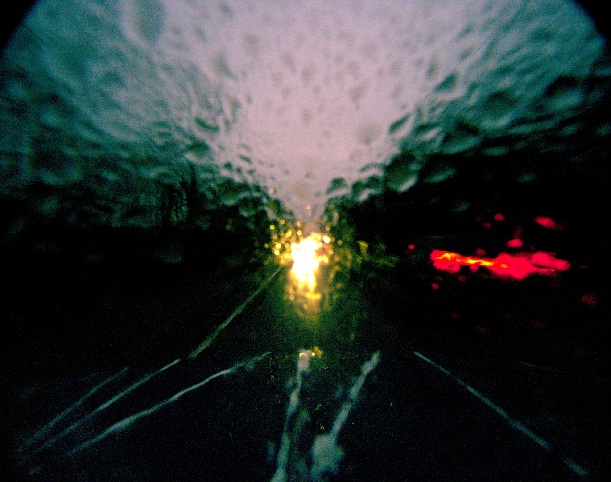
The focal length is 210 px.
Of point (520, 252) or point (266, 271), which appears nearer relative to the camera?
point (520, 252)

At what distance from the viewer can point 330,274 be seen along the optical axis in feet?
34.9

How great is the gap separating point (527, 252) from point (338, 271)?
874 cm

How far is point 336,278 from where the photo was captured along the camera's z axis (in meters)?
9.53

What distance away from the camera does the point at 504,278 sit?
9.77ft

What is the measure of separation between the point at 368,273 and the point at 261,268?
25.4ft

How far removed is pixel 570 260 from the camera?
2359 mm

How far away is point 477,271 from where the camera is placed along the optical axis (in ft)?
11.2

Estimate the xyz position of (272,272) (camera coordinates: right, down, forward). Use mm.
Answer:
(-1947, 1698, 12310)

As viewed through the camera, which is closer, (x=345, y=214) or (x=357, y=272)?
(x=357, y=272)

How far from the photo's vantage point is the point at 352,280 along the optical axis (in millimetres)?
9018

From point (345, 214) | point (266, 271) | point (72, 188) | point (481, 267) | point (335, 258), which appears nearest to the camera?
point (481, 267)

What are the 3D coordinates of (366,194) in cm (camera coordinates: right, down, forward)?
(1428, -1173, 5102)

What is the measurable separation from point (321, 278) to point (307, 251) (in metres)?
22.5

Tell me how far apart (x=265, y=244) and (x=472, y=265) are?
4963 cm

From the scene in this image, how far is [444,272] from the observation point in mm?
4330

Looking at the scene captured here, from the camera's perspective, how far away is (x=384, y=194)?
48.1 m

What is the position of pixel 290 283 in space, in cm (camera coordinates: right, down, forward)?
(-65, 162, 872)

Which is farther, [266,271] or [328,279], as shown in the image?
[266,271]

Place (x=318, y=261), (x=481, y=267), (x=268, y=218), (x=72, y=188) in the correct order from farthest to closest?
(x=268, y=218) > (x=318, y=261) > (x=72, y=188) > (x=481, y=267)

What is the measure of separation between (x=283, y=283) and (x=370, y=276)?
13.4 ft

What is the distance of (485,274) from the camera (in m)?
3.31

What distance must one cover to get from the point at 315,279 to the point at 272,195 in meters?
35.3
